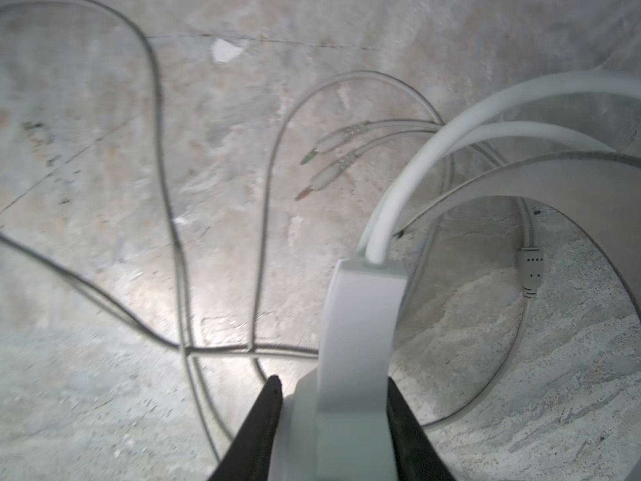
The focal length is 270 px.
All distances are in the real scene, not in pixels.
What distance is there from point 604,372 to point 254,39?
33.7cm

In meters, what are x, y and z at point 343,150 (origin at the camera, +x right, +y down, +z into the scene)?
(0.017, -0.058, 0.187)

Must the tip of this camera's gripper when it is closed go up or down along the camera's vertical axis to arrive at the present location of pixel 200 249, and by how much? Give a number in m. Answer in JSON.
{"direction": "up", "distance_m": 0.043}

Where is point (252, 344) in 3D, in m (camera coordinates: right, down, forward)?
(-0.048, 0.071, 0.199)

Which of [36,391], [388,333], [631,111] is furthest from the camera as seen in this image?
[36,391]

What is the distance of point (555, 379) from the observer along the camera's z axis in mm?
195

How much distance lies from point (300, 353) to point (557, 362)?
0.189 meters

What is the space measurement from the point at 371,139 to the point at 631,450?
29.5 centimetres

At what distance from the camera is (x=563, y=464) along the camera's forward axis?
0.200m

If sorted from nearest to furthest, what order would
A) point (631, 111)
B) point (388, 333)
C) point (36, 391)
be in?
point (388, 333)
point (631, 111)
point (36, 391)

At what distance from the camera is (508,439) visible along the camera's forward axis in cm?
20.0

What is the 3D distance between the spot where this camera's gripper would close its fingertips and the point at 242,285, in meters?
0.118

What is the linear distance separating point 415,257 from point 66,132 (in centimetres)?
25.6

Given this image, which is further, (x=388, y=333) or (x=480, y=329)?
(x=480, y=329)

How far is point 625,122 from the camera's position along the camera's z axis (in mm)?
180

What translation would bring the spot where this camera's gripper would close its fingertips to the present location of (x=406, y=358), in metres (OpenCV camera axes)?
(0.061, 0.031, 0.102)

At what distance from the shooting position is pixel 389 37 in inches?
7.11

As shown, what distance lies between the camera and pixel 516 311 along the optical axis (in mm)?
192

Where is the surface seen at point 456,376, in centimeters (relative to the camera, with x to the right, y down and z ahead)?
(10.1, 9.3, 19.7)

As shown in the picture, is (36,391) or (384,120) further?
(36,391)

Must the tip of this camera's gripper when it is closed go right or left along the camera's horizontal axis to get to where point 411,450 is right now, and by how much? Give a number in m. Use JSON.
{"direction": "right", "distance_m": 0.018}

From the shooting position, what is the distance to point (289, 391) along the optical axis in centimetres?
20.0

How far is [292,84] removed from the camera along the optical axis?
0.606 ft

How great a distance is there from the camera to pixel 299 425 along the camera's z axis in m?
0.071

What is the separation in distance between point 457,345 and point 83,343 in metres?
0.271

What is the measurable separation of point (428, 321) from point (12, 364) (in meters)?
0.303

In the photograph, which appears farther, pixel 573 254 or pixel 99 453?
pixel 99 453
